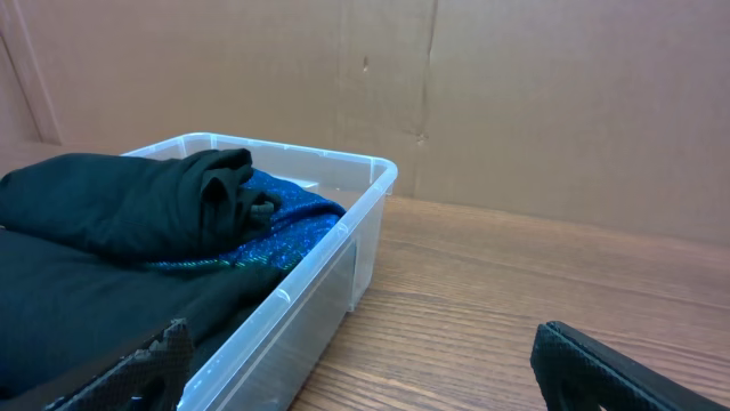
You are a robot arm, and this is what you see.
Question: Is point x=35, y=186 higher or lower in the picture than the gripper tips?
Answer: higher

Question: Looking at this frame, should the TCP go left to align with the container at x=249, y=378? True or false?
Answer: true

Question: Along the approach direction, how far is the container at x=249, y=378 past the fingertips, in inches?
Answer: roughly 2.2 inches

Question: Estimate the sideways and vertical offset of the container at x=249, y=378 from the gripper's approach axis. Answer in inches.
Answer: left 2.2 inches, down 3.2 inches

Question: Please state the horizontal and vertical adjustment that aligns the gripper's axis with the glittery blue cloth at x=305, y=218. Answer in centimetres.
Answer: left 5.0 centimetres, down 7.2 centimetres

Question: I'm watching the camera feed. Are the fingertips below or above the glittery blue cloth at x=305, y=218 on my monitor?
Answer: below

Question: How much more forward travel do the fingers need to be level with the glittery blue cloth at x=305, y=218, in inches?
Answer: roughly 8.4 inches

